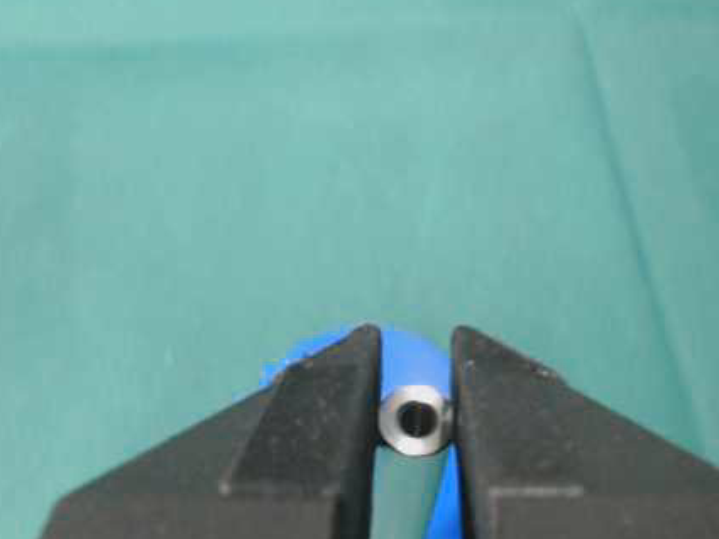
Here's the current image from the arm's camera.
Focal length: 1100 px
**Question:** Would you say the shaft at column 417, row 418 sits under 0.35 m away from the camera? Return JSON.
**Answer:** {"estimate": true}

**Question:** What's the 3D distance the shaft at column 417, row 418 to point column 647, row 413, in m? Return JSON.
**Answer:** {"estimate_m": 0.144}

**Question:** the depth at point column 686, row 41, in m? Return JSON.
**Answer:** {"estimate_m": 0.345}

**Question:** depth from camera for point column 93, row 521
(in m) Return JSON.
**Answer:** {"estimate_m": 0.089}

**Question:** Estimate depth: point column 432, row 255. (in m) Return JSON.
**Answer:** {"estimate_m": 0.302}

